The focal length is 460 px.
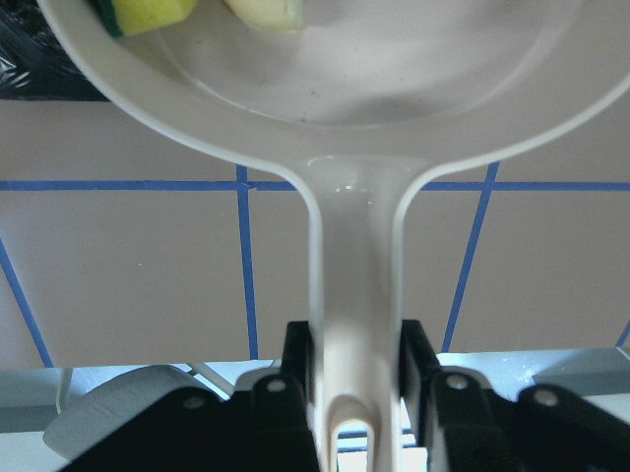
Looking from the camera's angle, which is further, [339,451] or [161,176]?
[161,176]

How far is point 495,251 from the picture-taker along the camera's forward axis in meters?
0.500

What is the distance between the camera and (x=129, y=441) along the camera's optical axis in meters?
0.090

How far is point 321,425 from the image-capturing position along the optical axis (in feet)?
0.482

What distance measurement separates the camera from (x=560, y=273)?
0.525 meters

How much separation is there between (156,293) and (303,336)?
0.386 metres

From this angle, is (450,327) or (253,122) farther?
(450,327)

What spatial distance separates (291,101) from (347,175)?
2.24 inches

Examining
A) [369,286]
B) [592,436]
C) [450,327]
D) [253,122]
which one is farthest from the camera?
[450,327]

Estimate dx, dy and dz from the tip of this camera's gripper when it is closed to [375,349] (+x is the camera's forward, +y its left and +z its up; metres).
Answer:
(-0.012, -0.005, 0.002)

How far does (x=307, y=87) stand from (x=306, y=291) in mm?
336

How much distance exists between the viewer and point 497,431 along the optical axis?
0.084 m

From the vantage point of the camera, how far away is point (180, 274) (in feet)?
1.567

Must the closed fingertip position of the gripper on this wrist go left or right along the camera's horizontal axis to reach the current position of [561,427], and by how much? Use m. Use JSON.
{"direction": "right", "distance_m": 0.038}

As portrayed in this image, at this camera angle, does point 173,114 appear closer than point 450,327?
Yes

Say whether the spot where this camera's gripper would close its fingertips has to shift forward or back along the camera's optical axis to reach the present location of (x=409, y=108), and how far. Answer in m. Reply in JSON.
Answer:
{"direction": "forward", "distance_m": 0.034}

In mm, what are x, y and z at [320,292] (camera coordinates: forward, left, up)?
(150, 1, -19)

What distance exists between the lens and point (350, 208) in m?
0.152

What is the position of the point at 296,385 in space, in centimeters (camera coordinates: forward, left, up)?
(11.0, 0.6, -3.6)

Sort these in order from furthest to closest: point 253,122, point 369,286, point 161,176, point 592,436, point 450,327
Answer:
1. point 450,327
2. point 161,176
3. point 253,122
4. point 369,286
5. point 592,436

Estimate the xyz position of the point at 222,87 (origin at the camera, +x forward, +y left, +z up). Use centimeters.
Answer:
(18.9, 4.1, 6.1)

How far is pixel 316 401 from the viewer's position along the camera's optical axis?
14.7 centimetres

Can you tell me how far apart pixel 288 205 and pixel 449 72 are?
27.0 cm

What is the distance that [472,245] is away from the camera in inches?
19.41

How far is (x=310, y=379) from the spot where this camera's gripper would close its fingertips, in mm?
21

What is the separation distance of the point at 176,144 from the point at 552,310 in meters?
0.466

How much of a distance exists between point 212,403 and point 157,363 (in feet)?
1.586
